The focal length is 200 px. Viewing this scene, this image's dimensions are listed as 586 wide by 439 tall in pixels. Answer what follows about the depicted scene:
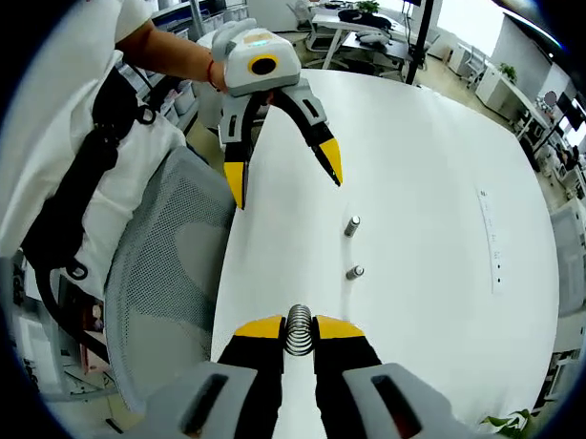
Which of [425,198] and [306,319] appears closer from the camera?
[306,319]

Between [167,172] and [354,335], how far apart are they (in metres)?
0.323

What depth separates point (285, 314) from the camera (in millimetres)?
290

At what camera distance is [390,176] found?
38.0 centimetres

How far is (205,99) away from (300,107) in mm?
915

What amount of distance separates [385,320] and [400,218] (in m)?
0.188

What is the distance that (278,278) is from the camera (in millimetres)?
315

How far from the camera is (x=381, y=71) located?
6.025 feet

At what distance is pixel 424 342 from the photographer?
244 mm

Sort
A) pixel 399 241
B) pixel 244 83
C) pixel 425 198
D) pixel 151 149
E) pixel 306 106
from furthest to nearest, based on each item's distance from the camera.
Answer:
pixel 425 198
pixel 399 241
pixel 151 149
pixel 306 106
pixel 244 83

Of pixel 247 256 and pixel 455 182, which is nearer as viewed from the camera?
pixel 247 256

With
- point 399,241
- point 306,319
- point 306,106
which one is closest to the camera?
point 306,319

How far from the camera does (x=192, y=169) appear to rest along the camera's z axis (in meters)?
0.305

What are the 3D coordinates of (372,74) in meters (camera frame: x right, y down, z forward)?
(0.892, -1.670, 1.738)

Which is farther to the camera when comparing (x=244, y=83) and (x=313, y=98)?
(x=313, y=98)

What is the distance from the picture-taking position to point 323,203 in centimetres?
36.3

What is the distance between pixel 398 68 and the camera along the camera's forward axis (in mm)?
1676

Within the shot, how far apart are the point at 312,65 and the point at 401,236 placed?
8.327 ft

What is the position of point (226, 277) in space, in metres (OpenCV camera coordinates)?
(-0.113, 0.097, 0.320)

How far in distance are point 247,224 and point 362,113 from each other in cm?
41.5

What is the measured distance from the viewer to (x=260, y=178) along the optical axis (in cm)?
39.5

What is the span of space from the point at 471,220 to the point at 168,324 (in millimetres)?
636

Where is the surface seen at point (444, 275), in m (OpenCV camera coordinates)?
(0.282, 0.103, 0.288)
